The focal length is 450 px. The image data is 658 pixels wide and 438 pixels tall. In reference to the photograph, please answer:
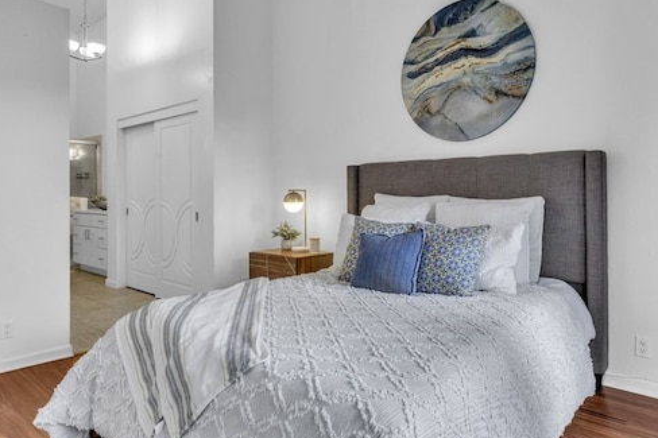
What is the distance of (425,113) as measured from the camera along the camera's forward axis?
3.23 metres

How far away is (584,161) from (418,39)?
146cm

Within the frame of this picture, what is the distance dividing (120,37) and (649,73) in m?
5.15

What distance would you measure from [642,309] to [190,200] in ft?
12.2

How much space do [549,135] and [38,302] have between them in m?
3.52

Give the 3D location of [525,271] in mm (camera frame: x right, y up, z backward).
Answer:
(1080, -288, -2450)

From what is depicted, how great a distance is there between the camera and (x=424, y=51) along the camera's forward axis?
10.5 ft

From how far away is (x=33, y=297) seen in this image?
3.06 meters

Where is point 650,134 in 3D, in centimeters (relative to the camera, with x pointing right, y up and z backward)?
(174, 46, -237)

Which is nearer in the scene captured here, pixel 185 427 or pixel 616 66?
pixel 185 427

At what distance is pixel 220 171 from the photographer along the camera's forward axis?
4.01m

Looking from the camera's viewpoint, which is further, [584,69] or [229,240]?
[229,240]

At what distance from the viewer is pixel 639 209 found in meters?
2.43

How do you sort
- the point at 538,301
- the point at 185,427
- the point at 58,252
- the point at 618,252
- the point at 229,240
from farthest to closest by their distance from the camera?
1. the point at 229,240
2. the point at 58,252
3. the point at 618,252
4. the point at 538,301
5. the point at 185,427

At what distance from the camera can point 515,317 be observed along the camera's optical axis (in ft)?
5.99

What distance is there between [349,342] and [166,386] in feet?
2.19

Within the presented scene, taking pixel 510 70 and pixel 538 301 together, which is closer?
pixel 538 301

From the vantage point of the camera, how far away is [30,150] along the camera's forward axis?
9.86 feet

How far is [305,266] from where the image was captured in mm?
3590

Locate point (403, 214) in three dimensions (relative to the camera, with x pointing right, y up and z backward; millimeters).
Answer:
(471, 28, -2798)

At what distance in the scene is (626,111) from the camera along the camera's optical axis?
7.99 ft

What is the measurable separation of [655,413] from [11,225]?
12.8ft

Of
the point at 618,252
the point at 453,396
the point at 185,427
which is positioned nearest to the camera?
the point at 453,396
